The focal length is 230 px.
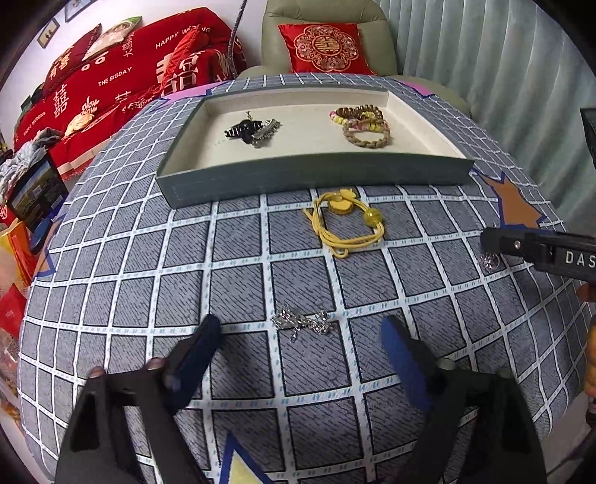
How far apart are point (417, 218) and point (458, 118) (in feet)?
1.309

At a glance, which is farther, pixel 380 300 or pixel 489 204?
pixel 489 204

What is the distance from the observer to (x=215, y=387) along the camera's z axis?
10.1 centimetres

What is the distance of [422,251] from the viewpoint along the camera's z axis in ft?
0.488

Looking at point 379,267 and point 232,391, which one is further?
point 379,267

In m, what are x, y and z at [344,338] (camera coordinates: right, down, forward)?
(0.023, 0.045, 0.117)

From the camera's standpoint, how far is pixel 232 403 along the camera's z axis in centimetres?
9.7

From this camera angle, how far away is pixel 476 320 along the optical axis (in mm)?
117

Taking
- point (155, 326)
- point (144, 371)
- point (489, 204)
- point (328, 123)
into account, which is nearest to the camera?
point (144, 371)

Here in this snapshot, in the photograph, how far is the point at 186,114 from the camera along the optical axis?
0.308 metres

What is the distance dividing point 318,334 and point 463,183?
22.1cm

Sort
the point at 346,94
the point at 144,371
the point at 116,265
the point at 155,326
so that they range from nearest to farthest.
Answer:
the point at 144,371 → the point at 155,326 → the point at 116,265 → the point at 346,94

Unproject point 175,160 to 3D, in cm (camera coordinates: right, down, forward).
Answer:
(-11.5, -8.7, 17.6)

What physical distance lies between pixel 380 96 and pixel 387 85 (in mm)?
222

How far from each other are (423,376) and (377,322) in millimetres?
60

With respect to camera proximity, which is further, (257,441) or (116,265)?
(116,265)

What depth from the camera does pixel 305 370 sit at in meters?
0.108

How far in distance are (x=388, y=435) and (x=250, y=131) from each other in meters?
0.279

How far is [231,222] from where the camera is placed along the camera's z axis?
162 millimetres

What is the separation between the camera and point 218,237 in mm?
155

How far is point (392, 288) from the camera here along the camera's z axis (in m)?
0.133

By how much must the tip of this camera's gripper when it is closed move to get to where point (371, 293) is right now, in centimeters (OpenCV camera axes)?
(4.3, -1.1, 0.1)

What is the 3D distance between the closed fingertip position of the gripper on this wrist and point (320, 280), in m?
0.024

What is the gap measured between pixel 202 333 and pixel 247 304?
0.133 ft

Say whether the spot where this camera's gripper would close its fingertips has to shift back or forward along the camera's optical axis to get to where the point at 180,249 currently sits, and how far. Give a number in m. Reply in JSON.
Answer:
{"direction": "forward", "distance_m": 0.019}

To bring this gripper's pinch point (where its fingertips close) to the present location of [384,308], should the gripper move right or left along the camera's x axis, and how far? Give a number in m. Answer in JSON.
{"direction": "right", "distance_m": 0.049}

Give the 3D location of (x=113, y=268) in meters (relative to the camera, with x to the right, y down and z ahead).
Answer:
(-0.151, 0.011, 0.140)
